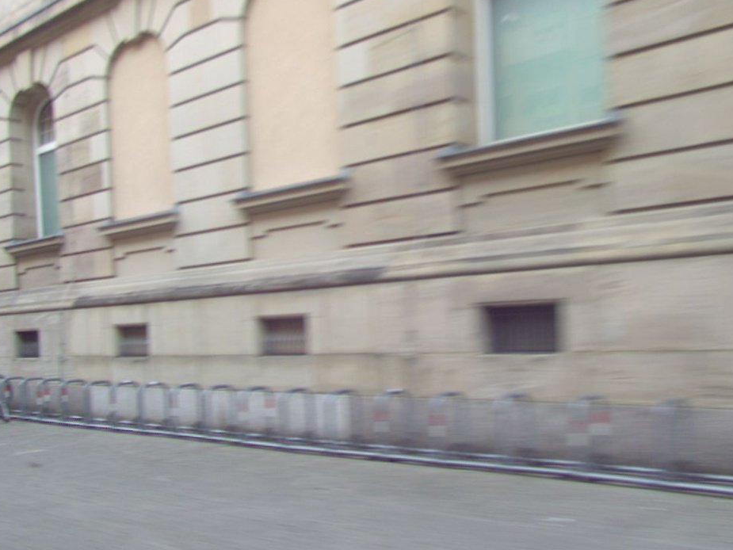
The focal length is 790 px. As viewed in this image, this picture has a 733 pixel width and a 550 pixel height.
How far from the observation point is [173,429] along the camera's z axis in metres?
9.93

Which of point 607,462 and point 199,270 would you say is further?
point 199,270

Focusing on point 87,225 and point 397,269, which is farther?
point 87,225

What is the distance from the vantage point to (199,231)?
11323 mm

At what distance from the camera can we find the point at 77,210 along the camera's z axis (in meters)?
13.5

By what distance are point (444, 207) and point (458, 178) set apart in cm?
32

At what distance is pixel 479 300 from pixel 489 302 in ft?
0.34

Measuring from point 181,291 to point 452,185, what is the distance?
4671mm

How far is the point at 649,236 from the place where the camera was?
6.90 m

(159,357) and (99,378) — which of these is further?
(99,378)

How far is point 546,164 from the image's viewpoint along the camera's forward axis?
307 inches

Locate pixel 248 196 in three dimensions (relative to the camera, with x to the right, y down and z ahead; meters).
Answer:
(-1.57, -1.01, 10.67)

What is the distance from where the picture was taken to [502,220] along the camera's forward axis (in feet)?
26.7

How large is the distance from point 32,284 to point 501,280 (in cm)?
1024

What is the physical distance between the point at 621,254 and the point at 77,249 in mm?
9608

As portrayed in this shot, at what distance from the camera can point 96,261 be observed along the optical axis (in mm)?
13097

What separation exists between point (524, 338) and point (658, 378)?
1.51 metres

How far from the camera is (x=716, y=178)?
6709 mm

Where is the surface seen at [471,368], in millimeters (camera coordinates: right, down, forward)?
(1067, 918, 7916)

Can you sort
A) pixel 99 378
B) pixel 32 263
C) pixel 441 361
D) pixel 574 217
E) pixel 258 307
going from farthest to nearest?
1. pixel 32 263
2. pixel 99 378
3. pixel 258 307
4. pixel 441 361
5. pixel 574 217

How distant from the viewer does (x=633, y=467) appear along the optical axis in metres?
6.54

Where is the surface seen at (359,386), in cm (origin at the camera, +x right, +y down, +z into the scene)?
(-8, 122, 885)

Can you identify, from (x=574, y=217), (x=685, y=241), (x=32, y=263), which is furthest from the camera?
(x=32, y=263)
